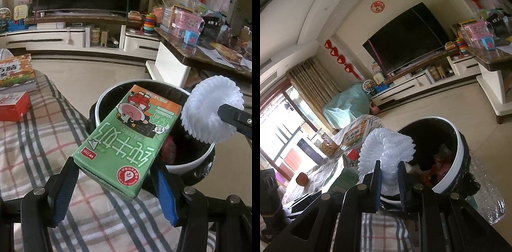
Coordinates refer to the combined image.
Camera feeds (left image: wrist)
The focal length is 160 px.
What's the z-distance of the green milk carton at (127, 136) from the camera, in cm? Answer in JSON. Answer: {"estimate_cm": 11.1}
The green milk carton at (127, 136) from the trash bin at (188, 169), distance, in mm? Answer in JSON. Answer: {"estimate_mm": 126}
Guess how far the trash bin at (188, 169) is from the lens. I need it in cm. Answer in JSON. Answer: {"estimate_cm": 19.4}
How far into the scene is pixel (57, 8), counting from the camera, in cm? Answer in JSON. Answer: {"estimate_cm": 127.2}
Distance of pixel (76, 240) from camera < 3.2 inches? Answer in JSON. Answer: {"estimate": false}
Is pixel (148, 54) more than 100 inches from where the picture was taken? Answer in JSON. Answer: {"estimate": false}
